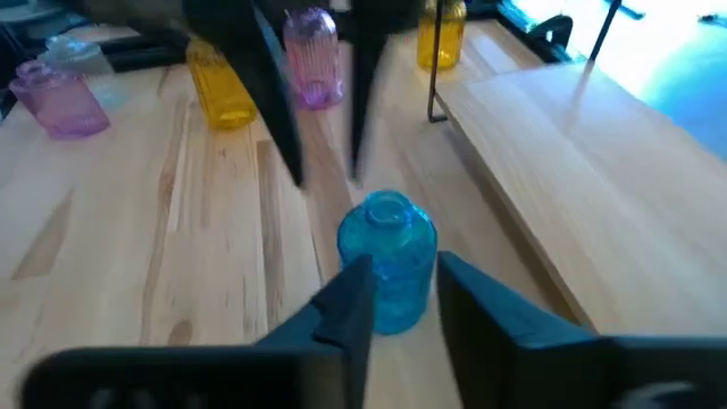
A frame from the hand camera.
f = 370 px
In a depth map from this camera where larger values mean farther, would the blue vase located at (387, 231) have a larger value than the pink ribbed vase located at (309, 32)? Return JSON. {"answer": "no"}
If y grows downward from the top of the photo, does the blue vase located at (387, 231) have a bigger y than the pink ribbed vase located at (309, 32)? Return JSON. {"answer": "yes"}
